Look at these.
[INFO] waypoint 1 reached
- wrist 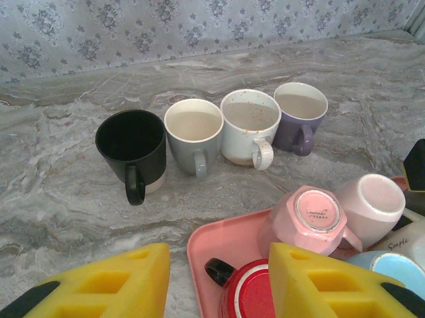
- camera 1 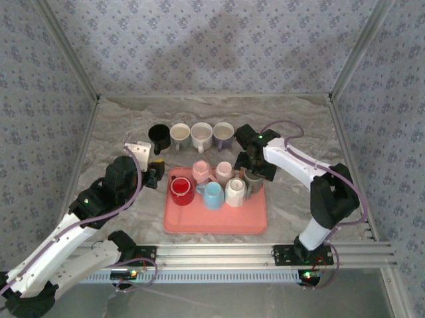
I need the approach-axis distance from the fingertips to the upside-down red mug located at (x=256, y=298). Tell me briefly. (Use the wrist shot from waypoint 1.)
9.3 cm in the pointing direction.
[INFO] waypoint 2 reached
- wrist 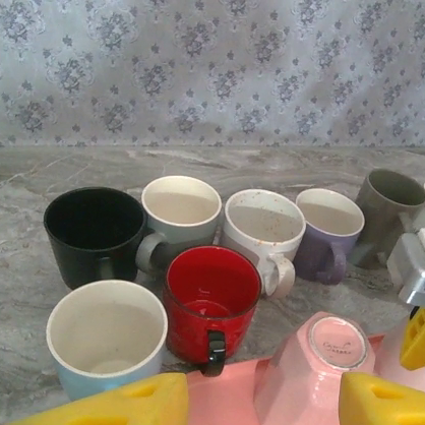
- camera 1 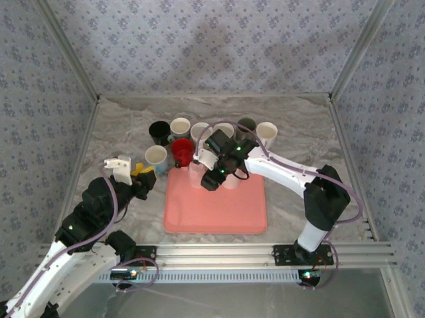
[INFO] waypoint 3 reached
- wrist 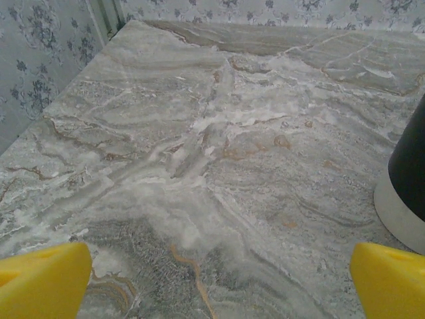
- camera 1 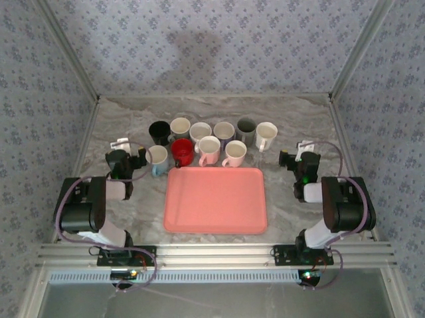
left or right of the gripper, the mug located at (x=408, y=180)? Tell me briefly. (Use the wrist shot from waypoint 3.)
Right, no doubt.
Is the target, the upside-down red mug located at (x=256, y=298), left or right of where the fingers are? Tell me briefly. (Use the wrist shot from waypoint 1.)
I'd say right.
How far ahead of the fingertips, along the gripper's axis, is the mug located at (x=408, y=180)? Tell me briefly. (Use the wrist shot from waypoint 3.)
Close to 5.3 cm.
